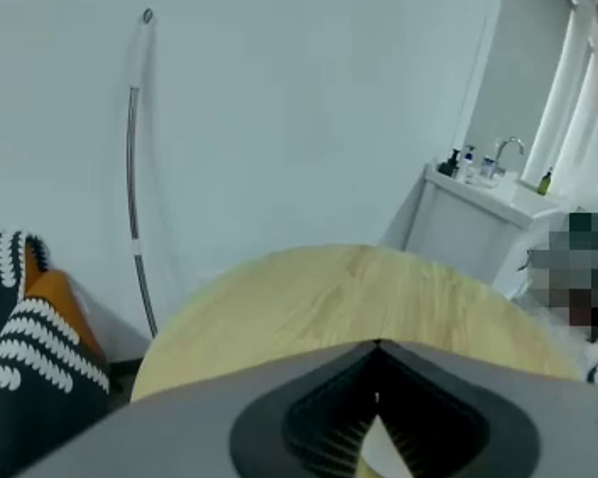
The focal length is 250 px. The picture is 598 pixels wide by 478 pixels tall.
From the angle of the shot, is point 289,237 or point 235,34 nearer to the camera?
point 235,34

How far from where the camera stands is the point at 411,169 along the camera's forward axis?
93.7 cm

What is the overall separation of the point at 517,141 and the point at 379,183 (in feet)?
2.779

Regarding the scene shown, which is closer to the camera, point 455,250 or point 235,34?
point 235,34

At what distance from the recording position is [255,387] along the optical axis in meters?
0.080

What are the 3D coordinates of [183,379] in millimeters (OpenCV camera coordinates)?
(-132, 150, 266)

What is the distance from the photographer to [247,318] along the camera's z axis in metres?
0.353

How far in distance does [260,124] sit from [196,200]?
0.873 feet

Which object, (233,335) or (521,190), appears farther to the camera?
(521,190)

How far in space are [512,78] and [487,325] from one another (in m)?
1.587

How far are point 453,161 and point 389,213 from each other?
359 millimetres

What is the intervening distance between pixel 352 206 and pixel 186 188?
1.806 feet

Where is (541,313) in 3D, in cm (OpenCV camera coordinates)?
(158.8, 56.4, 119.1)

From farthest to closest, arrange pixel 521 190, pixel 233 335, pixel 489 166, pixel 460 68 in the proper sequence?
pixel 521 190 > pixel 489 166 > pixel 460 68 > pixel 233 335

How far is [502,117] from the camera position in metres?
1.100

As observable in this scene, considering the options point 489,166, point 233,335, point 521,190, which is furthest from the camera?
point 521,190

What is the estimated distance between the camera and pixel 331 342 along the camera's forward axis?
1.047ft

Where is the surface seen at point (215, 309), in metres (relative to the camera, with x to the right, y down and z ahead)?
(-0.119, 0.098, 0.363)

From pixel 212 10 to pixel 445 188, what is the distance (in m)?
0.973

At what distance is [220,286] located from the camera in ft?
1.342

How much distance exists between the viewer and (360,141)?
0.788 m

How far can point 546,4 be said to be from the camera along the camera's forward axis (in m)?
0.740

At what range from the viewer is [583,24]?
827 millimetres
